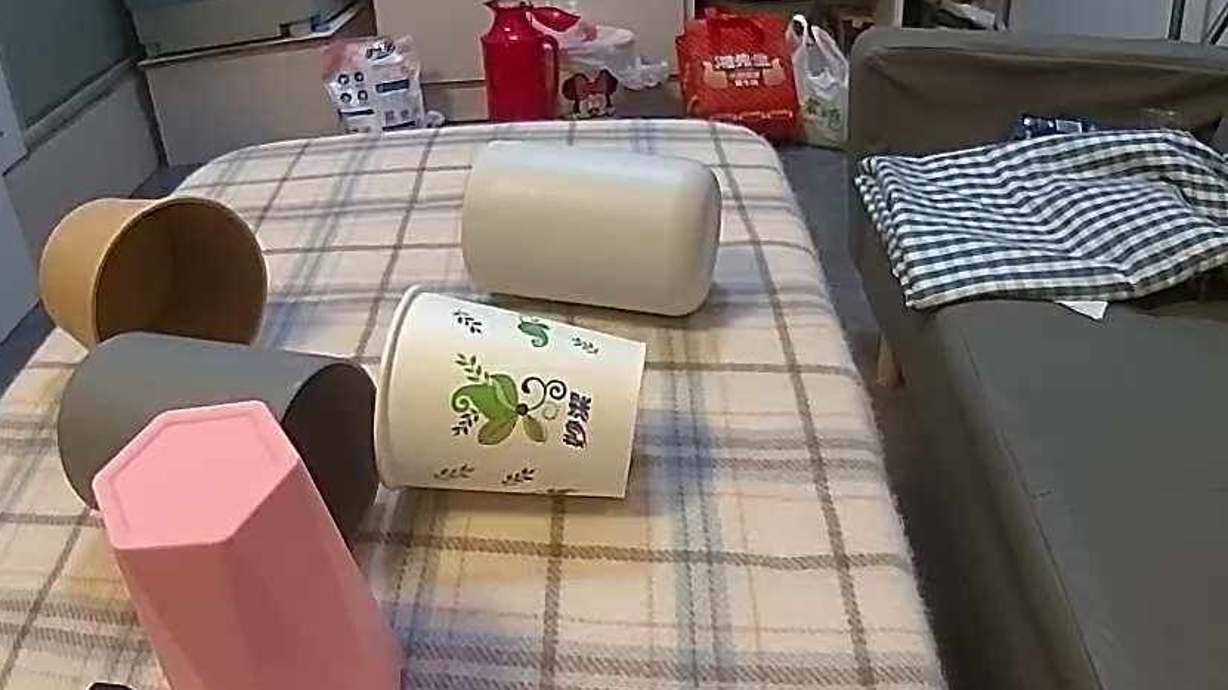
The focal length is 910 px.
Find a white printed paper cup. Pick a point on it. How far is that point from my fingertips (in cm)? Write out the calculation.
Where the fingertips would meet: at (554, 687), depth: about 12.9 cm
White printed paper cup: at (491, 398), depth: about 28.2 cm
Forward = object depth - fingertip depth = 28.2 - 12.9 = 15.3 cm
Right of the fingertips: about -1.8 cm
Down from the fingertips: about -4.8 cm
Total distance = sqrt(forward^2 + right^2 + down^2) = sqrt(15.3^2 + (-1.8)^2 + (-4.8)^2) = 16.1 cm
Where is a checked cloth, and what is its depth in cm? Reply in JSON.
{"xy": [1116, 212], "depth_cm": 78.1}
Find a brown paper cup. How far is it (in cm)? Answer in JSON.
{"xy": [179, 265], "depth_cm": 39.3}
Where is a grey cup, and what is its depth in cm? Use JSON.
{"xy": [139, 378], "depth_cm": 27.6}
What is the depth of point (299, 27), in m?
1.817
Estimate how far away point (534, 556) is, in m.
0.299
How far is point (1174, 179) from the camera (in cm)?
80.3
